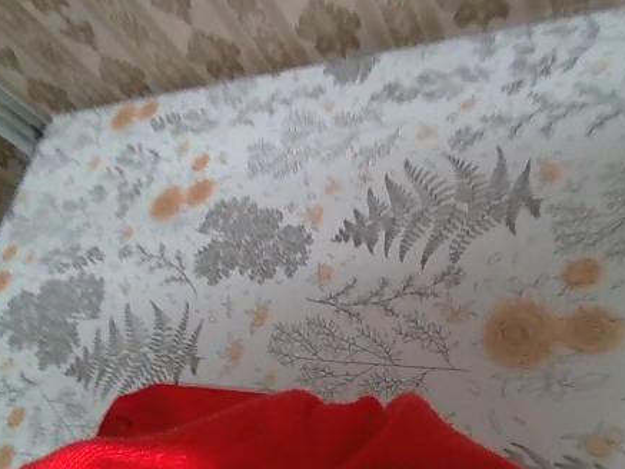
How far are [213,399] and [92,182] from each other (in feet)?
1.140

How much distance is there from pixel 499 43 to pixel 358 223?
0.195 m

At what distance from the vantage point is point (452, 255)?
0.400 m

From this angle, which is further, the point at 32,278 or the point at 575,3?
the point at 32,278

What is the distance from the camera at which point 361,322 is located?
407mm

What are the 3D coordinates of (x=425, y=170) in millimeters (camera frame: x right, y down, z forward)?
(89, -50, 447)

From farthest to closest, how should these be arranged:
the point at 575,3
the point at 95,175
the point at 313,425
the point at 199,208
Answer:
the point at 95,175
the point at 199,208
the point at 575,3
the point at 313,425

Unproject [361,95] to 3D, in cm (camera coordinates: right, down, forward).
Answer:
(4.5, -12.7, 52.0)

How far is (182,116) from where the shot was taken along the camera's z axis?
631 mm

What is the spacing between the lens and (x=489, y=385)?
345mm

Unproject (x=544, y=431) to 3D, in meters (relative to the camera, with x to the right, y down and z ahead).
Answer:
(0.135, 0.114, 0.319)

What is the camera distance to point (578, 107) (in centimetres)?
41.3

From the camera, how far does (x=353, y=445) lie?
0.082 metres

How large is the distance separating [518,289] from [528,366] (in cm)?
5.2

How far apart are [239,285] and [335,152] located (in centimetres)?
14.4

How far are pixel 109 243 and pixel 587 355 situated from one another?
45.7 centimetres

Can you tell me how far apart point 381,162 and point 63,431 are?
1.198ft

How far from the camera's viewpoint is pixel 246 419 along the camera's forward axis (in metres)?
0.082

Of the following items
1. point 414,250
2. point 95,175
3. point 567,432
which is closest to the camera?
point 567,432

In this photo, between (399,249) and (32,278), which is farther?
(32,278)

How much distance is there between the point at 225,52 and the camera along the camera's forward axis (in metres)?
0.612

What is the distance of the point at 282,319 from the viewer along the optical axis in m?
0.439

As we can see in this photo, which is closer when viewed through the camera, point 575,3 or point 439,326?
point 439,326
